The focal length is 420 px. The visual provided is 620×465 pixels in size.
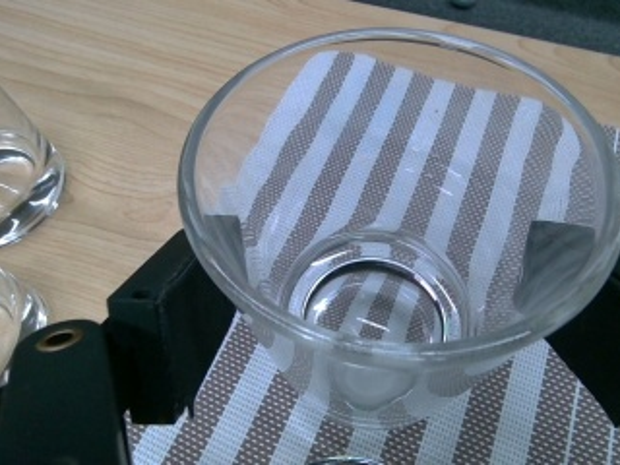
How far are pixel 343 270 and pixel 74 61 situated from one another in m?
0.223

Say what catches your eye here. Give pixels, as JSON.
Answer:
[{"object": "glass", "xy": [400, 223]}]

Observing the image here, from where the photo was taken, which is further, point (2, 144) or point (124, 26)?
point (124, 26)

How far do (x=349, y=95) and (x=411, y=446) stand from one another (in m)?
0.116

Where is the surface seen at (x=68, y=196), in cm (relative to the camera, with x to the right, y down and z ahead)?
(-11.3, -1.7, 20.8)

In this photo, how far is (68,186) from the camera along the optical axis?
0.211m

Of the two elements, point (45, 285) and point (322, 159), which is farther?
point (45, 285)

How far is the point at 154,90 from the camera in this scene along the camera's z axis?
237 millimetres

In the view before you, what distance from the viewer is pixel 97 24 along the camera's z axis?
0.271 metres

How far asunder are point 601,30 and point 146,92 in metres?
1.334

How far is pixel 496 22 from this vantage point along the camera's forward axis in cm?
115.0

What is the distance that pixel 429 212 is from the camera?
11.0cm

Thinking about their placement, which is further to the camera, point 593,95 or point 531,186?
point 593,95

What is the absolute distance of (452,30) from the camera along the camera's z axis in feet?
0.771

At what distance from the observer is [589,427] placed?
0.135 m

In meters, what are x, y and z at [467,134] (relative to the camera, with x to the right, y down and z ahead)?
(0.035, -0.022, 0.090)

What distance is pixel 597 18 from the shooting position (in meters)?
1.118

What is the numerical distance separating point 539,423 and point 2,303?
8.09 inches
